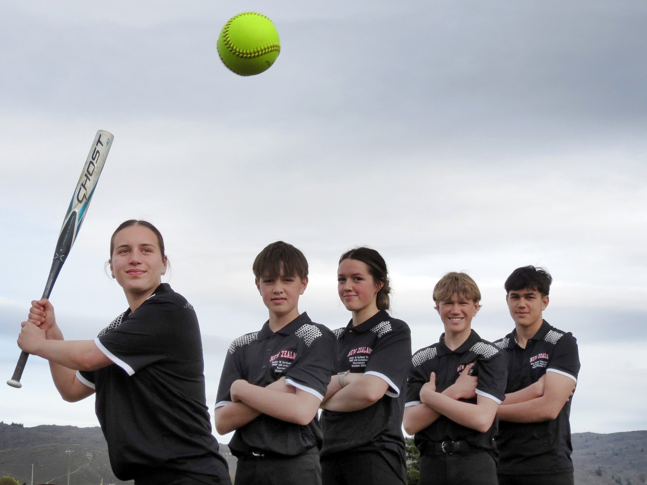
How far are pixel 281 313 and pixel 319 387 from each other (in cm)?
59

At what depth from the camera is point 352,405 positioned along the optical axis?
4768 millimetres

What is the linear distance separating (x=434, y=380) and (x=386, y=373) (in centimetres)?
96

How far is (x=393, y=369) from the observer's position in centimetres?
489

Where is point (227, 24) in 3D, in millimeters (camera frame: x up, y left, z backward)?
(1990, 875, -6193)

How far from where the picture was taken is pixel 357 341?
5.25 metres

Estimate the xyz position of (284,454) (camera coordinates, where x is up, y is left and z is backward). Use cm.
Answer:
(-133, 24, -426)

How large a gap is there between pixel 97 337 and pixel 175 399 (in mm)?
562

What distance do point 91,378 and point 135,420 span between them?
599mm

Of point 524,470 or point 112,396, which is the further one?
point 524,470

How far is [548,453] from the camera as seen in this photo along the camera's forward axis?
590 cm

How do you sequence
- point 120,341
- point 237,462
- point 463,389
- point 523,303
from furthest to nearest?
point 523,303 → point 463,389 → point 237,462 → point 120,341

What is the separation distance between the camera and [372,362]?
4954 millimetres

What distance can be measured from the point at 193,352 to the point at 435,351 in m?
2.54

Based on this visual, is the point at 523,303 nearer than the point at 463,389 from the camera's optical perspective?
No

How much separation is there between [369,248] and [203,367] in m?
1.90

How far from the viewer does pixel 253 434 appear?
4.36 metres

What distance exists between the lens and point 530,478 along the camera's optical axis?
5877mm

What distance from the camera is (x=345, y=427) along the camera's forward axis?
4901 mm

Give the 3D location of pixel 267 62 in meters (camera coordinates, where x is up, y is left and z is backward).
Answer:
(1.64, 0.51, -6.19)

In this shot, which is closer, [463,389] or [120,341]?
[120,341]

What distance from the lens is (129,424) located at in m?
3.81

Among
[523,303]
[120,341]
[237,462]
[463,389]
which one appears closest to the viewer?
[120,341]
